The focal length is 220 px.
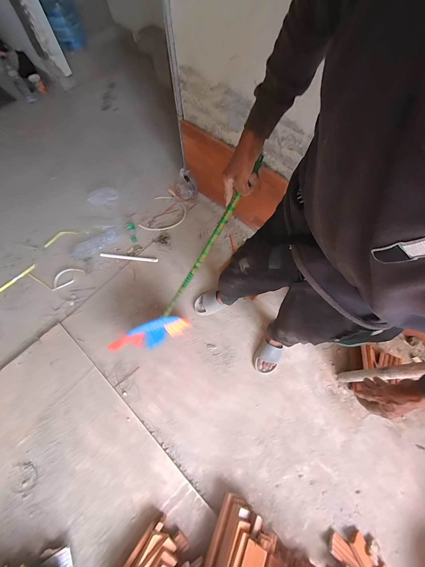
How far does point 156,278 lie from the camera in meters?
1.276

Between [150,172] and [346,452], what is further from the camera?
[150,172]

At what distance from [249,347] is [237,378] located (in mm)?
159

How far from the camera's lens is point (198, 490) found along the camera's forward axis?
89.0cm

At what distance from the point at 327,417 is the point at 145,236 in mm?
1355

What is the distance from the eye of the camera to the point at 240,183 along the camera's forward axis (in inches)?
19.47

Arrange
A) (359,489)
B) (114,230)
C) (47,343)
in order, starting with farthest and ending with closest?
(114,230), (47,343), (359,489)

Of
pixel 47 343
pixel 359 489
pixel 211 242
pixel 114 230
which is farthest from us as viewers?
pixel 114 230

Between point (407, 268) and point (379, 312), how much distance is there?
90 millimetres

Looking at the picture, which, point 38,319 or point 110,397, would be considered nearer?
point 110,397

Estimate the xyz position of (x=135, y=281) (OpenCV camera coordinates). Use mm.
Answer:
(-438, -9, 1263)

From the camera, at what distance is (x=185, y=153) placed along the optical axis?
130.5cm

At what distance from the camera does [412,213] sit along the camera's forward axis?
0.159m

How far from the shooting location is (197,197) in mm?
1477

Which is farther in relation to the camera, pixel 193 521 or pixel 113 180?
pixel 113 180

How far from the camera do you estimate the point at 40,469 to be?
0.906 meters

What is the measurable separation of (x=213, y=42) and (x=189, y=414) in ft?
4.755

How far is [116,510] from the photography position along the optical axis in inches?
33.96

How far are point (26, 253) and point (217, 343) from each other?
1.235 m

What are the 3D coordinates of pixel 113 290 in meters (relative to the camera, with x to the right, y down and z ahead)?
(-0.558, 0.038, 1.243)

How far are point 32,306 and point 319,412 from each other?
1550mm

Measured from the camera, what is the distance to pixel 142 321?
1.170 meters

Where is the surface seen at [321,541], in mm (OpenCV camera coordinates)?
(406, 960, 823)
